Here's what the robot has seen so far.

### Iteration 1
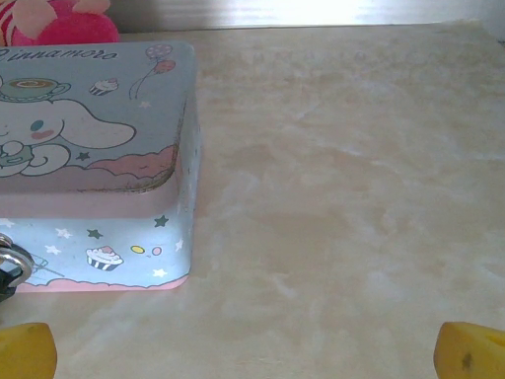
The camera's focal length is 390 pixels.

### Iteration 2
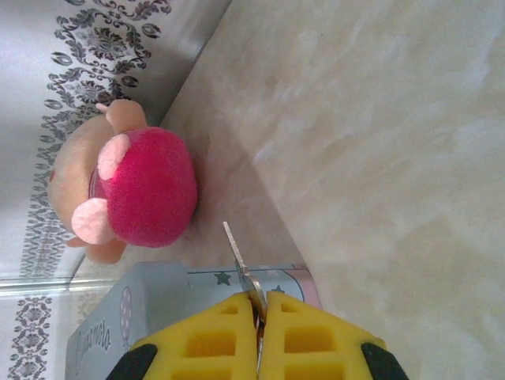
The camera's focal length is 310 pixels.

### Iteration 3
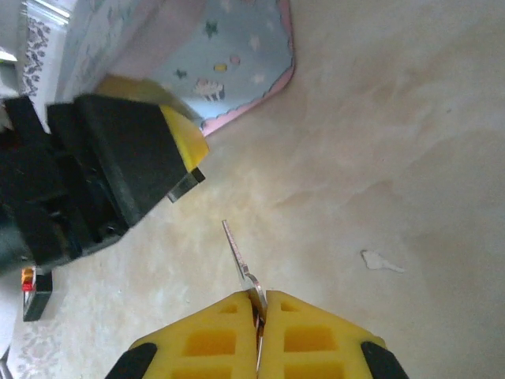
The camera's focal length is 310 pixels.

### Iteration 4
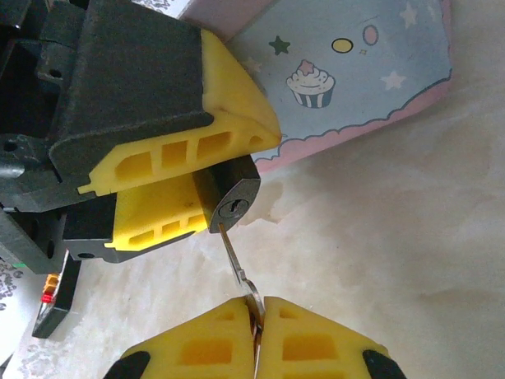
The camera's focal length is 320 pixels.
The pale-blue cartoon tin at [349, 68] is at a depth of 11.4 centimeters.
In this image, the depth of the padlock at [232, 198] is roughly 10.6 centimeters.
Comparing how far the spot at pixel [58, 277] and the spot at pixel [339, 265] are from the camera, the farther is the spot at pixel [58, 277].
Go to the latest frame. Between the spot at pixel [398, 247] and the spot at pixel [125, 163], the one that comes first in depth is the spot at pixel [125, 163].
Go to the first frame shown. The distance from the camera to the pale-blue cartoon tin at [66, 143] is 16.6 centimeters.
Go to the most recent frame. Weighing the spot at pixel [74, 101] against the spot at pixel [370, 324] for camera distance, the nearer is the spot at pixel [74, 101].
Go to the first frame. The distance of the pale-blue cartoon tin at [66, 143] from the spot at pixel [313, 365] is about 14.5 centimeters.
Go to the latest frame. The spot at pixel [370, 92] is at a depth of 12.0 centimeters.
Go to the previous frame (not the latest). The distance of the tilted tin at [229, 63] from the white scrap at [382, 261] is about 11.2 centimeters.
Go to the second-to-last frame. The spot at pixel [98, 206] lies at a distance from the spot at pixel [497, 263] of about 14.5 centimeters.
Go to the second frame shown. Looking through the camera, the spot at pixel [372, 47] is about 12.6 centimeters away.
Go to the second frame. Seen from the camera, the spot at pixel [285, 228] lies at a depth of 15.7 centimeters.
